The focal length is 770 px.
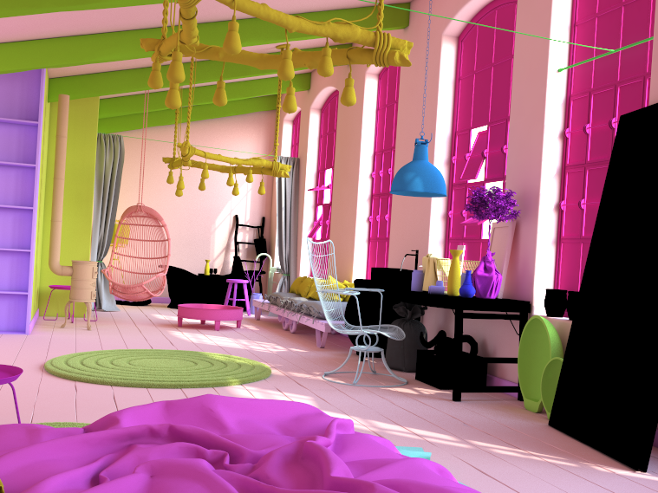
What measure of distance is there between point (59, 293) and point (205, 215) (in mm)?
4298

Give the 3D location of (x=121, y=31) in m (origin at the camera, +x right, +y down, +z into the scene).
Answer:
(-2.14, -2.22, 8.10)

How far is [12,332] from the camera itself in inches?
341

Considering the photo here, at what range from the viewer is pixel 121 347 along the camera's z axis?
8044mm

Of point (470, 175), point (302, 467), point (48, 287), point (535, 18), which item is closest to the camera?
point (302, 467)

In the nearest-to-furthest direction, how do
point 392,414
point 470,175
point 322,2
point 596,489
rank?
1. point 596,489
2. point 392,414
3. point 470,175
4. point 322,2

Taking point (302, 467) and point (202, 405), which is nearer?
point (302, 467)

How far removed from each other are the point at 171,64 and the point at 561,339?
351 centimetres

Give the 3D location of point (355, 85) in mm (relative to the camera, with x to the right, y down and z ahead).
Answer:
(366, -2253, 10792)

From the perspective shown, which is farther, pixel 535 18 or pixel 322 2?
pixel 322 2

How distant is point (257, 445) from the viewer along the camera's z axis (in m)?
2.67

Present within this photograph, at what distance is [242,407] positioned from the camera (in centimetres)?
310

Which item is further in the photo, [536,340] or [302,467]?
[536,340]

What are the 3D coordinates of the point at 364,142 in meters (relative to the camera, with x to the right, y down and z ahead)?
(0.48, -1.41, 10.44)

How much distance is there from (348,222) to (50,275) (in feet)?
13.7

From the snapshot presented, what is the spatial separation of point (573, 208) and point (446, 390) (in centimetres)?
185

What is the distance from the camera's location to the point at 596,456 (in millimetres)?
4450

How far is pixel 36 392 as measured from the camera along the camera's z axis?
5405mm

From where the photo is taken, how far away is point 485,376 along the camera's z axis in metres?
6.63

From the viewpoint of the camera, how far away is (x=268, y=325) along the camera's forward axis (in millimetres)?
11344

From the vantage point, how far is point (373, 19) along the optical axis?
29.4 ft

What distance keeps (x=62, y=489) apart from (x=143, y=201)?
41.0 feet

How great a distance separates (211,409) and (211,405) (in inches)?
0.7
